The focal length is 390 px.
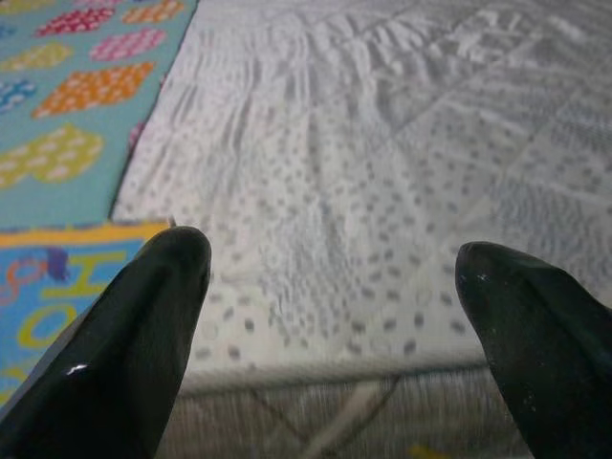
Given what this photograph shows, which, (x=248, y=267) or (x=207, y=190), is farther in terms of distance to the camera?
(x=207, y=190)

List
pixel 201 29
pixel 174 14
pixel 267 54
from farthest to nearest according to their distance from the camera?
pixel 174 14 → pixel 201 29 → pixel 267 54

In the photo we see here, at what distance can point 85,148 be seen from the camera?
39.4cm

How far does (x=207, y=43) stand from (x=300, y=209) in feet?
1.46

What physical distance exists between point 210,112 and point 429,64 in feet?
0.85

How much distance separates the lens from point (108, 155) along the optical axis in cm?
37.9

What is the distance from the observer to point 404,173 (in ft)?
1.01

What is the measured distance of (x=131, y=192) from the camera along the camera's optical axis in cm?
33.5

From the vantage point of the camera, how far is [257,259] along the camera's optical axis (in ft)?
0.85

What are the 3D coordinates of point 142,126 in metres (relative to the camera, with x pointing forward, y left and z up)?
(0.419, 0.181, 0.113)

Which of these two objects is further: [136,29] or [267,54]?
[136,29]

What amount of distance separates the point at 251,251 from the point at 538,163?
0.23 m

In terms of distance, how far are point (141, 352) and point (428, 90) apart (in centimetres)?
41.2

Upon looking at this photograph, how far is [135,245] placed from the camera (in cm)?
27.2

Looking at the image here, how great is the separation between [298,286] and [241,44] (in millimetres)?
473

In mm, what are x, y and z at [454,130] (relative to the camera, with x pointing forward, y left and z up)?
(345, -130, 90)

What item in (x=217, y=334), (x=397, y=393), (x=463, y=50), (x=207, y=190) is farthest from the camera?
(x=463, y=50)

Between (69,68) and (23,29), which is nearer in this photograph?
(69,68)

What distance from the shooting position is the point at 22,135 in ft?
1.44

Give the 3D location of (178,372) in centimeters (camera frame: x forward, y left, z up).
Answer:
(8.2, 2.8, -3.0)

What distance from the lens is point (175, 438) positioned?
0.662 ft

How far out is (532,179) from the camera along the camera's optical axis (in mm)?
286

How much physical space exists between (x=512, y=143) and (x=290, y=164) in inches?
7.37
